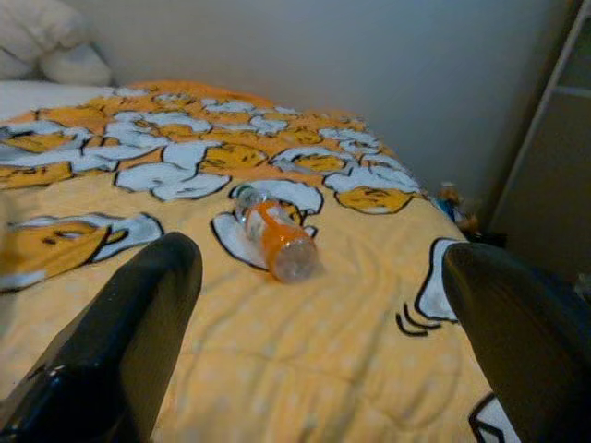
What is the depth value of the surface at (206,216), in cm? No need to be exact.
About 45 centimetres from the camera.
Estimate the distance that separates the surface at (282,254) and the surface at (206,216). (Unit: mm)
The distance is about 143 millimetres.
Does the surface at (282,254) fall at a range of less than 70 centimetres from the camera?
yes
